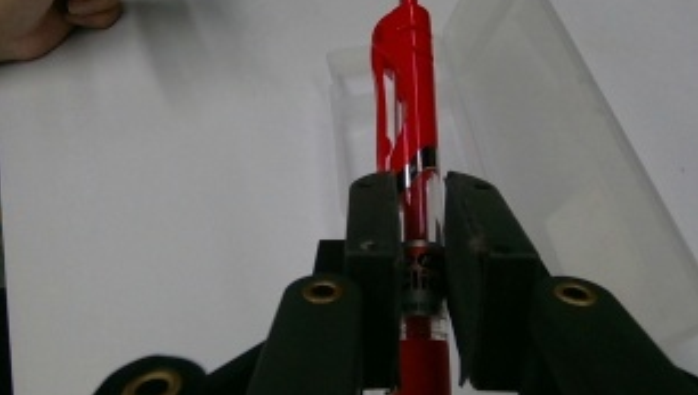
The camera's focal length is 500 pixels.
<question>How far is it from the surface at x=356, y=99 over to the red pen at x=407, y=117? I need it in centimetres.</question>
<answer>Taking depth into account, the surface at x=356, y=99 and the red pen at x=407, y=117 are 21 cm apart.</answer>
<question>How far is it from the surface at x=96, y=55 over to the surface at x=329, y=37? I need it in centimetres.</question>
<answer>Taking depth into account, the surface at x=96, y=55 and the surface at x=329, y=37 are 17 cm apart.</answer>
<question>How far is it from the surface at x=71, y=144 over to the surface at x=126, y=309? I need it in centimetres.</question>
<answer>Taking depth into account, the surface at x=71, y=144 and the surface at x=126, y=309 are 13 cm apart.</answer>
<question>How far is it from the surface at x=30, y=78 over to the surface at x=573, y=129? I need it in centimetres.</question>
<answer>Taking depth into account, the surface at x=30, y=78 and the surface at x=573, y=129 are 37 cm apart.</answer>
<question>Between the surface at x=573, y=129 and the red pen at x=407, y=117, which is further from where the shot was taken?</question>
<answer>Looking at the red pen at x=407, y=117 and the surface at x=573, y=129, the one further back is the surface at x=573, y=129.</answer>
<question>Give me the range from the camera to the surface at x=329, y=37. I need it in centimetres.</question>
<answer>Along the camera's viewing axis, the surface at x=329, y=37 is 34 cm out.</answer>
